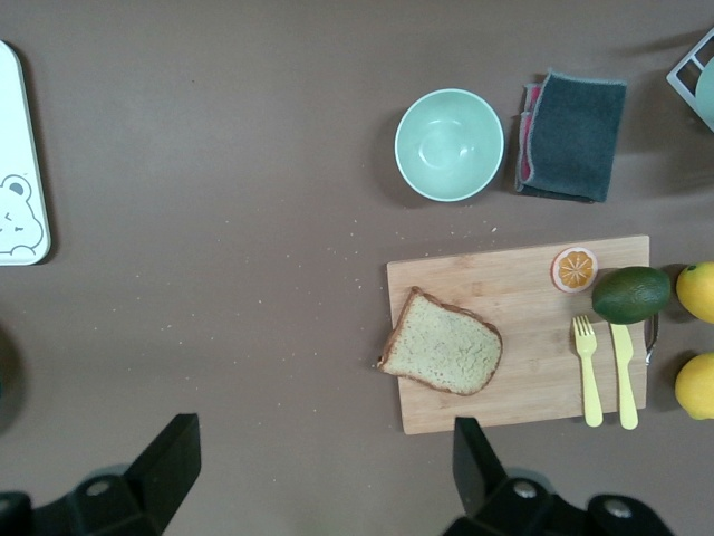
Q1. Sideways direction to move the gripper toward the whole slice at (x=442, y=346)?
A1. right

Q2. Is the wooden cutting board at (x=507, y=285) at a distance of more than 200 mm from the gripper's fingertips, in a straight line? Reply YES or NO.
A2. YES.

